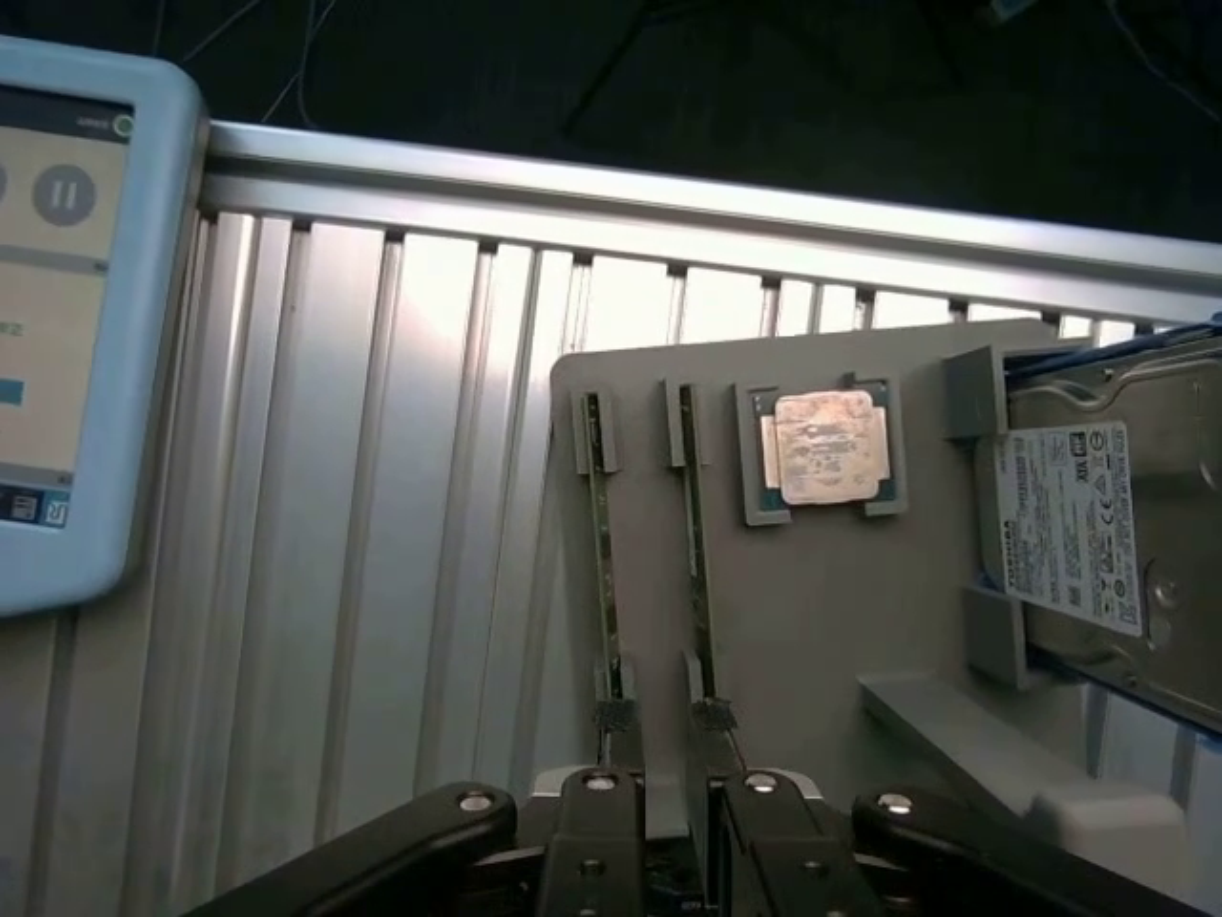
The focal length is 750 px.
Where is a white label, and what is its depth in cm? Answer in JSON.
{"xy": [1062, 476], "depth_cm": 24.2}
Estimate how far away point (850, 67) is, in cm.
112.2
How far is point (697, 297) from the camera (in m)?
0.32
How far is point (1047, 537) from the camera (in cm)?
25.3
